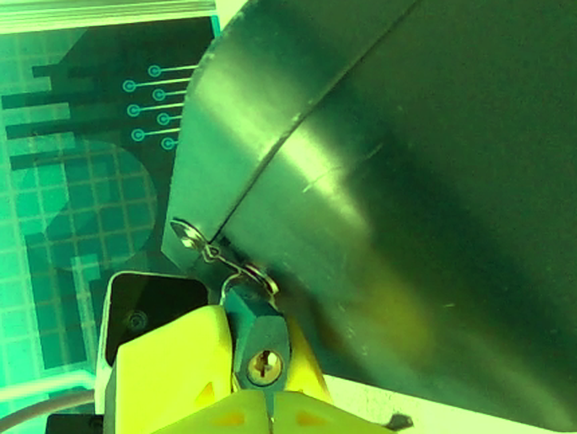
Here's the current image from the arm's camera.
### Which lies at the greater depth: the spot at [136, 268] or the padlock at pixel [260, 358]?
The spot at [136, 268]

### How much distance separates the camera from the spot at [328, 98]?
6.3cm

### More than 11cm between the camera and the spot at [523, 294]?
No

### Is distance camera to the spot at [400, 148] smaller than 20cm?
Yes

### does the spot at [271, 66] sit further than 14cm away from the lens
No

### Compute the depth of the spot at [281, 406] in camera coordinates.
8.3cm

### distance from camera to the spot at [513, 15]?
7.0cm

